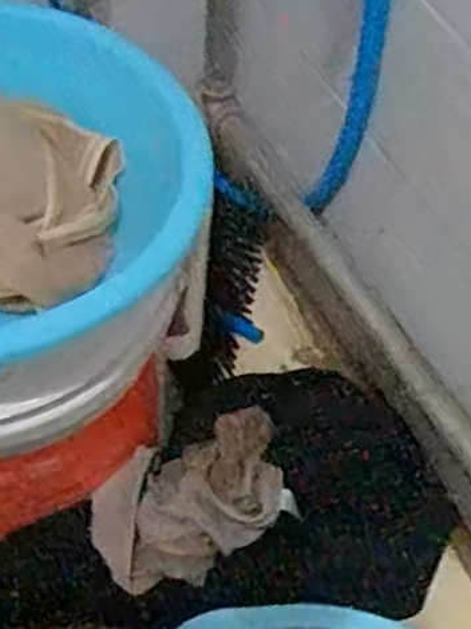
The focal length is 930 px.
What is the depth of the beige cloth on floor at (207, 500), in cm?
80.9
